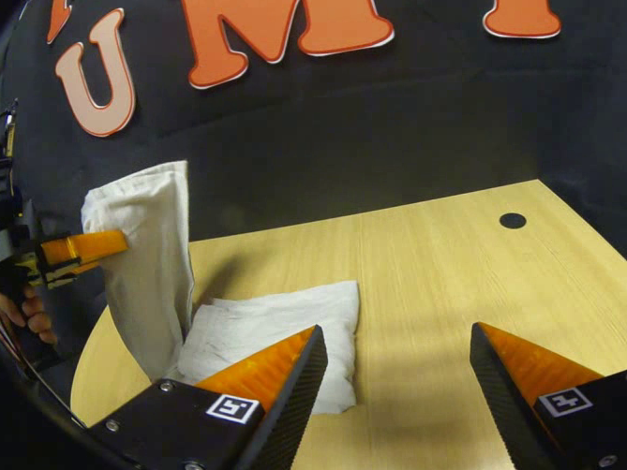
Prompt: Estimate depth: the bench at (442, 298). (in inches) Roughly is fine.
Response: The camera is 16 inches from the bench at (442, 298).

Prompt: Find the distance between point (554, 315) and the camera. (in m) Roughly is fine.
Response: Looks like 0.30 meters.

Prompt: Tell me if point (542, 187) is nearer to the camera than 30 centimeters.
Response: Nope.

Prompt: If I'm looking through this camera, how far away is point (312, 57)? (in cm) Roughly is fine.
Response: Looks like 42 centimeters.

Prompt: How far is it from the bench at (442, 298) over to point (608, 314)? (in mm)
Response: Straight line: 257 millimeters.

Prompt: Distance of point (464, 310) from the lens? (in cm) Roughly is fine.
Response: The camera is 38 centimeters from point (464, 310).

